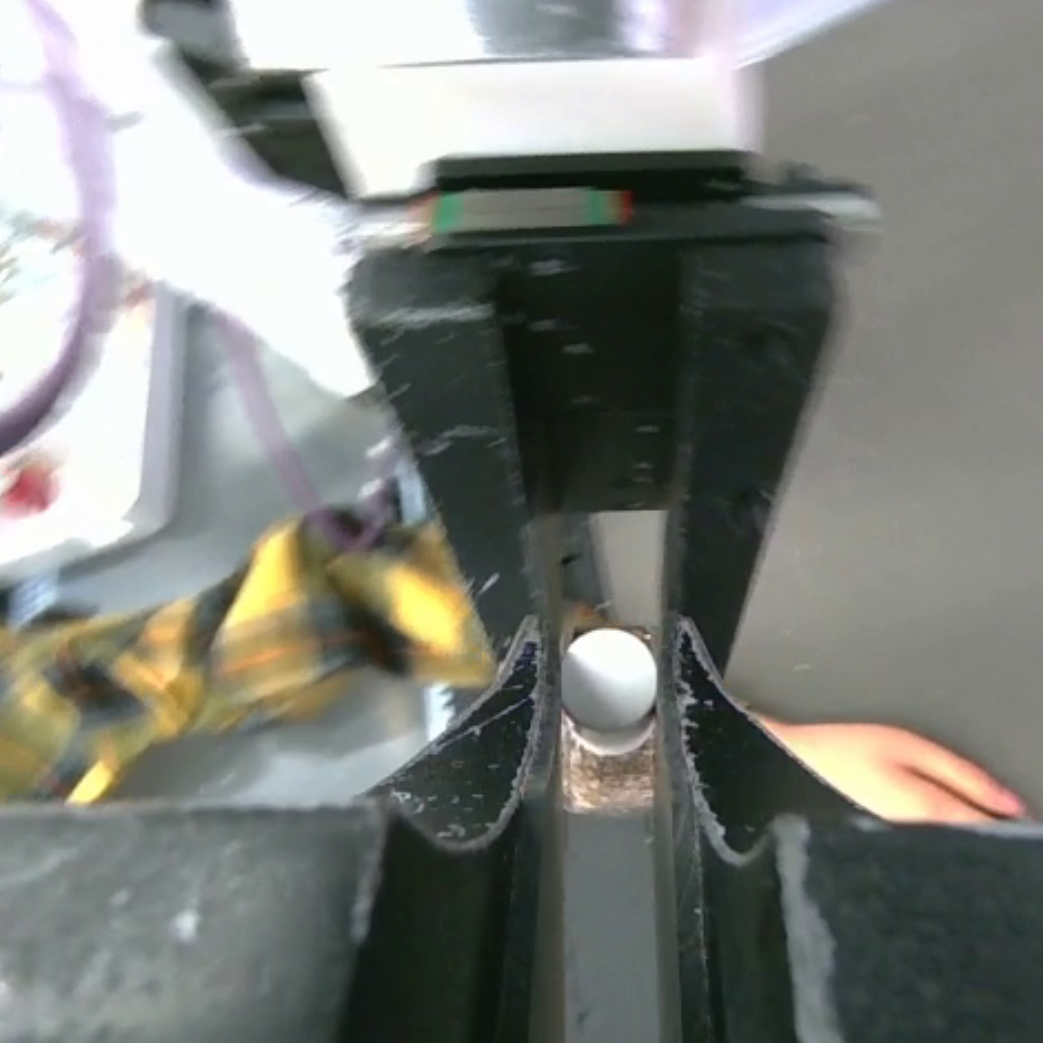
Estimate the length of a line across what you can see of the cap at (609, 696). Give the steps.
True size ~ 1.8 cm
Edges: (609, 629), (609, 744)
Apparent size = 744 - 629 = 115 px
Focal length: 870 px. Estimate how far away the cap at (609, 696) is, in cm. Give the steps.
Depth = focal length * true size / apparent size = 870 * 1.8 / 115 = 13.6 cm
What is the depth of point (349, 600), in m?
0.532
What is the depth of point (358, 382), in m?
0.459
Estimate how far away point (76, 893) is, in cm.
3.2
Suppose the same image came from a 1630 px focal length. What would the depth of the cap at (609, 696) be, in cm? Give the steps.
Depth = focal length * true size / apparent size = 1630 * 1.8 / 115 = 25.5 cm
